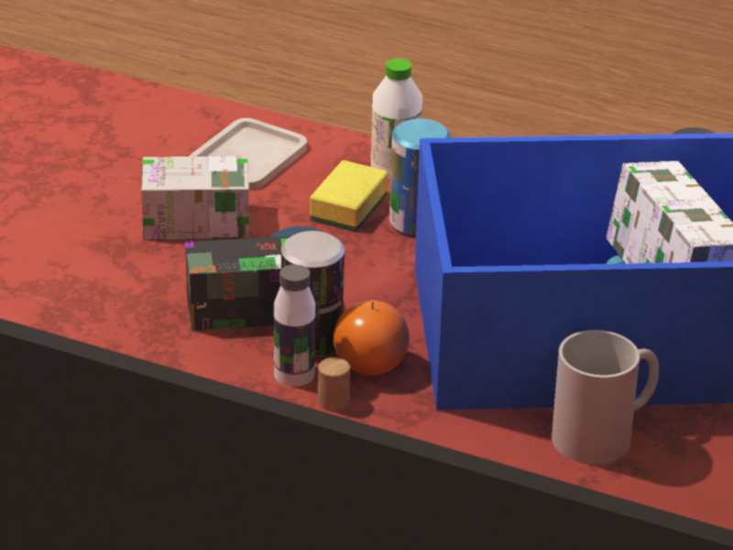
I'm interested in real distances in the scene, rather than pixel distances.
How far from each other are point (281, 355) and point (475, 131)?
1.826 metres

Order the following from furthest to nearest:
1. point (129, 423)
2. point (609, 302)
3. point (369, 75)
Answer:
point (369, 75) > point (609, 302) > point (129, 423)

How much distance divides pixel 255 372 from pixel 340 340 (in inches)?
3.94

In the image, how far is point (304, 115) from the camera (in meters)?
4.173

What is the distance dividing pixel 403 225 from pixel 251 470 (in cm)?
64.6

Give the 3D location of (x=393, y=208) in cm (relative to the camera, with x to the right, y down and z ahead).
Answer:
(3.1, -7.6, 262.0)

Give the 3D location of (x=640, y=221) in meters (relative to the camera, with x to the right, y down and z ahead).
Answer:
(0.290, -0.057, 2.433)

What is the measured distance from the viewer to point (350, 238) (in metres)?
2.619

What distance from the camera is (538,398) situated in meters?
2.355

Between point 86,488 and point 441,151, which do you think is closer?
point 86,488

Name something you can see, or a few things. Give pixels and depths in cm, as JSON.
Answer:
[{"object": "tray", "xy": [258, 148], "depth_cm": 277.6}]

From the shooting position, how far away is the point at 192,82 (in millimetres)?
4265

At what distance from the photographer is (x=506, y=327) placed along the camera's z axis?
2.302 meters

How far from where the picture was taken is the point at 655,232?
7.879 ft

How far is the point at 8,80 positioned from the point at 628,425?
1.028m

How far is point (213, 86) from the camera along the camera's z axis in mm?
4253

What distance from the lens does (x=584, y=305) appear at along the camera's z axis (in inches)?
90.30

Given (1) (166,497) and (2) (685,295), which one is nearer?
(1) (166,497)
